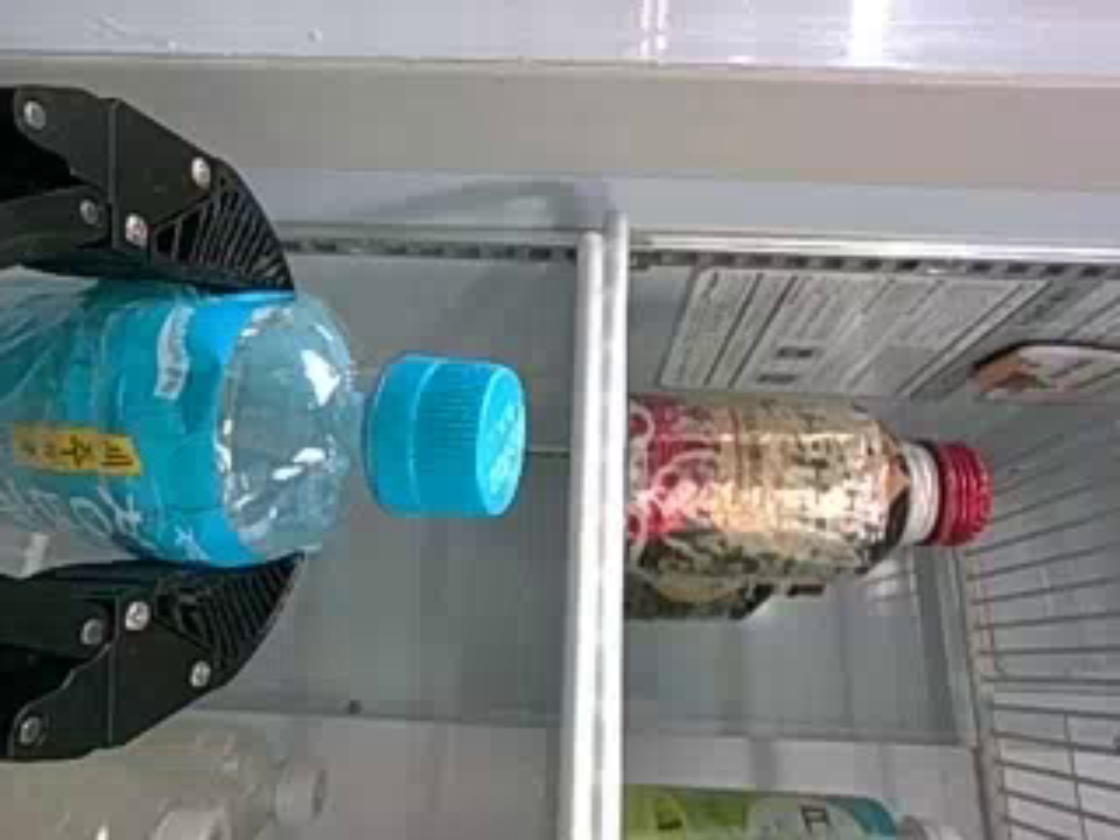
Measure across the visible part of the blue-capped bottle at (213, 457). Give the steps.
True size ≈ 5.2 cm
Edge pixels: (207, 560), (224, 295)
Size in pixels = √((224 - 207)² + (560 - 295)²) = 266 px
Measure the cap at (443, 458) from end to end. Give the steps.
True size ≈ 3.2 cm
Edge pixels: (439, 516), (451, 359)
Size in pixels = √((451 - 439)² + (516 - 359)²) = 157 px
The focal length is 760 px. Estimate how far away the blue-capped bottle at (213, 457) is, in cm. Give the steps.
Depth = focal length · true size / size in pixels = 760 · 5.2 / 266 = 14.9 cm
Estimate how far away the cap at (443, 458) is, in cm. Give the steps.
Depth = focal length · true size / size in pixels = 760 · 3.2 / 157 = 15.5 cm
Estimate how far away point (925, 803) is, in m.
0.492
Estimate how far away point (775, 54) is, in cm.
20.5
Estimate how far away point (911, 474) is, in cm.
25.4
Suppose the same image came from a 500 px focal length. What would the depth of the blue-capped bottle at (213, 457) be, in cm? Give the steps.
Depth = focal length · true size / size in pixels = 500 · 5.2 / 266 = 9.8 cm
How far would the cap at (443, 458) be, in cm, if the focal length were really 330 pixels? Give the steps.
Depth = focal length · true size / size in pixels = 330 · 3.2 / 157 = 6.7 cm
